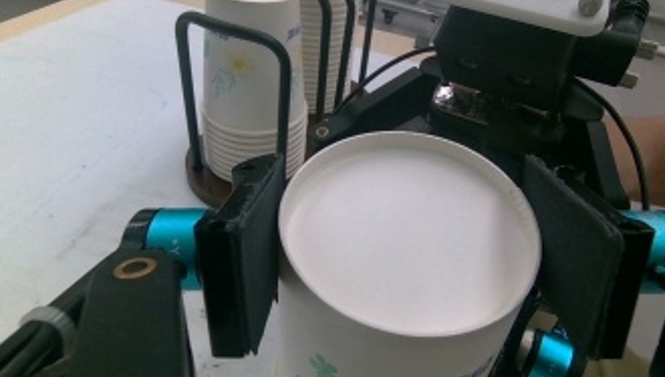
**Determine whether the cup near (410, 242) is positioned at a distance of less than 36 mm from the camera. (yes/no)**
No.

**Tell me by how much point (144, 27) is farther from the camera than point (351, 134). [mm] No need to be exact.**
Around 339 mm.

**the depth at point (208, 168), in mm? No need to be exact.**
Around 318 mm.

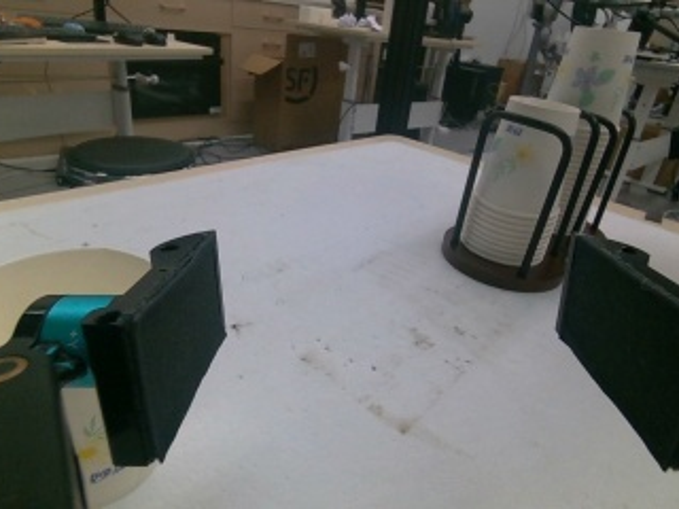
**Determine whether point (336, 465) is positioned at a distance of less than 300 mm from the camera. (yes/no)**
Yes.

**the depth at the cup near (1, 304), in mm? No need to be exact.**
Around 170 mm.

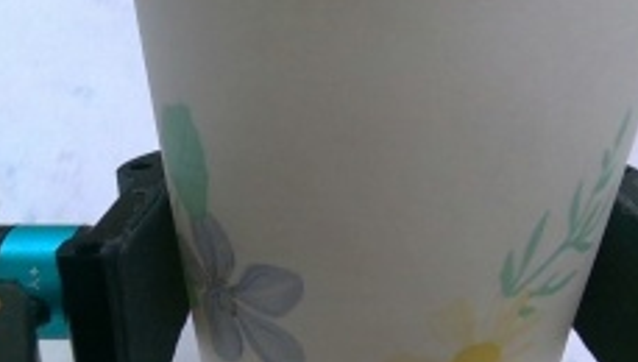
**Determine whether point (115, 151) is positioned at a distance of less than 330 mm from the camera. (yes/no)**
Yes.

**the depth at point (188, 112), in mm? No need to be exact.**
Around 67 mm.

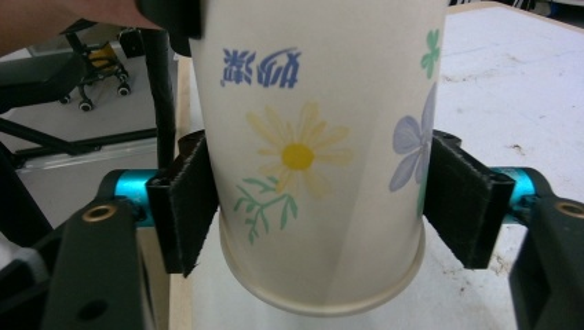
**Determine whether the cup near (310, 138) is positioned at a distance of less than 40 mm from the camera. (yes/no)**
No.

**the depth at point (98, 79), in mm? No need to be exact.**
Around 1884 mm.

